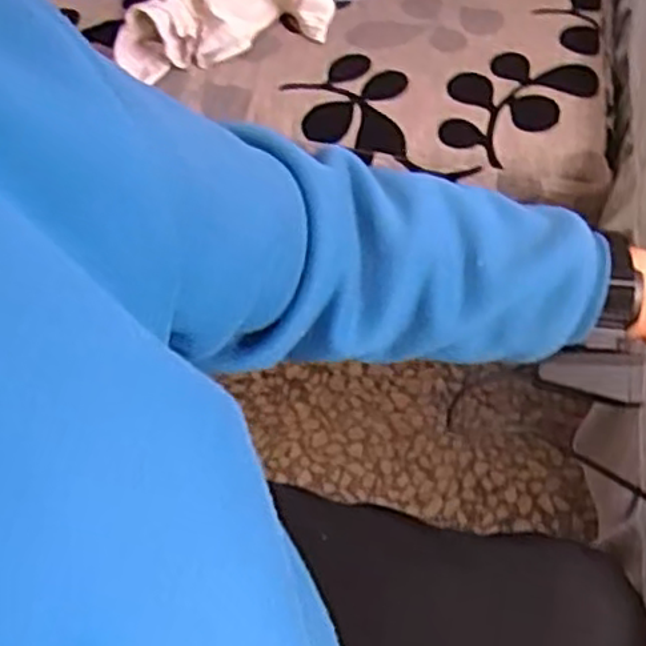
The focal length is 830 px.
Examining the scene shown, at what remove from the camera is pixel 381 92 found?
0.82 metres

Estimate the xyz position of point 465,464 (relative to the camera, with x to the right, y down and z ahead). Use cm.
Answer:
(18.0, 17.2, 105.1)

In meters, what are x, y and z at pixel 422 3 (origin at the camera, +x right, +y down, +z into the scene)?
(0.108, -0.349, 0.871)

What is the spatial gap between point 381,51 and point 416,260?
0.47 meters

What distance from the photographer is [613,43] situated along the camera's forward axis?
85.6 cm

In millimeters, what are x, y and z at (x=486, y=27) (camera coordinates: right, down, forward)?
(173, -314, 840)

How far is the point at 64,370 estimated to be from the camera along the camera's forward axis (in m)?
0.22

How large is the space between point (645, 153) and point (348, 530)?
17.29 inches

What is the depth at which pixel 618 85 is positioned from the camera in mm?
829

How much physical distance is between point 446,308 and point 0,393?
283 millimetres

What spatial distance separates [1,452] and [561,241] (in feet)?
1.08

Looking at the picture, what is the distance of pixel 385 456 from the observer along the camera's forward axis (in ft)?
3.52

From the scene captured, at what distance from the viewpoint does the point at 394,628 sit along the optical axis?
509mm

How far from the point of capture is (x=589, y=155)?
75.9cm

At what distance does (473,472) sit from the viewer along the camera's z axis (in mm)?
1046

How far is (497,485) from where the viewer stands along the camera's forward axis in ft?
3.40
